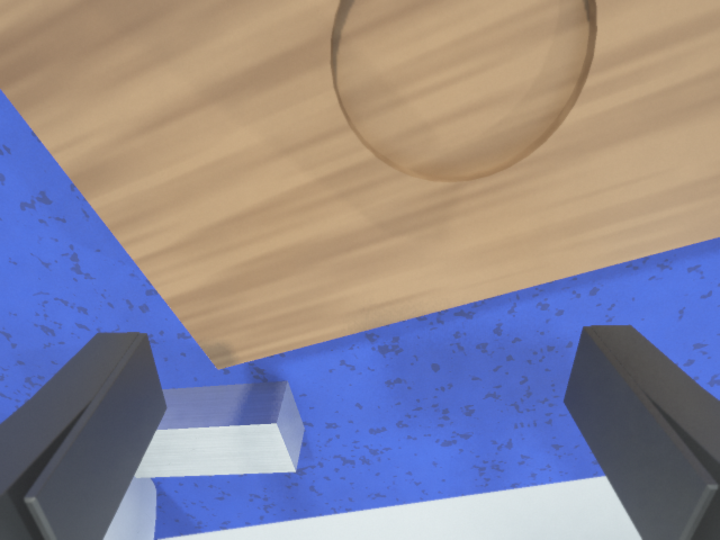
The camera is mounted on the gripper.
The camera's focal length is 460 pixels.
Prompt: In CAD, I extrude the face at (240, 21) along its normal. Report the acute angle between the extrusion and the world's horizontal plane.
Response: Approx. 90 deg.

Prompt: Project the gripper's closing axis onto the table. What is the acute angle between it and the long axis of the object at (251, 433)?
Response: Approx. 9 deg.

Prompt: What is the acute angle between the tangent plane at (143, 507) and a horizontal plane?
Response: Approx. 71 deg.

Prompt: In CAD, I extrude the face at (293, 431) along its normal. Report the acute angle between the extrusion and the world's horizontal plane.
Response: Approx. 0 deg.

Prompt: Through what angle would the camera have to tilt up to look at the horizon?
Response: Approx. 56 deg.

